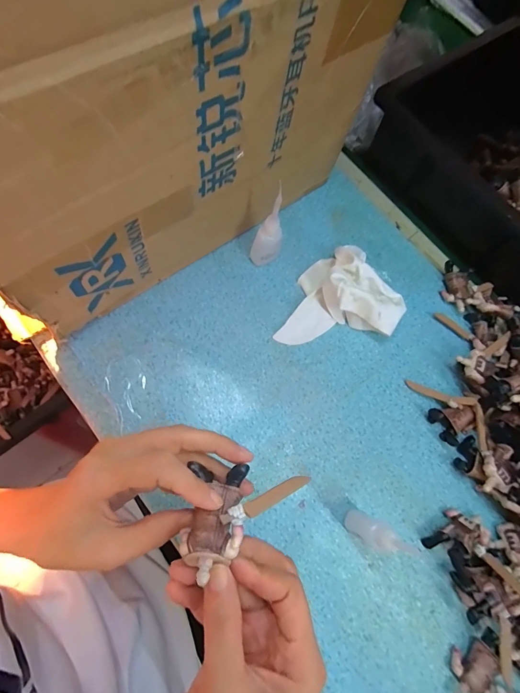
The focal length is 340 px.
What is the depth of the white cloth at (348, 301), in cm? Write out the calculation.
Edges: (273, 337), (406, 307)
True size ~ 14.7 cm
Size in the image = sqrt((406 - 273)**2 + (337 - 307)**2) = 136 px
Distance = focal length * true size / size in the image = 340 * 14.7 / 136 = 36.8 cm
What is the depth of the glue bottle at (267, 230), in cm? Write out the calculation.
Edges: (281, 184), (250, 260)
True size ~ 8.5 cm
Size in the image = sqrt((281 - 250)**2 + (260 - 184)**2) = 82 px
Distance = focal length * true size / size in the image = 340 * 8.5 / 82 = 35.2 cm
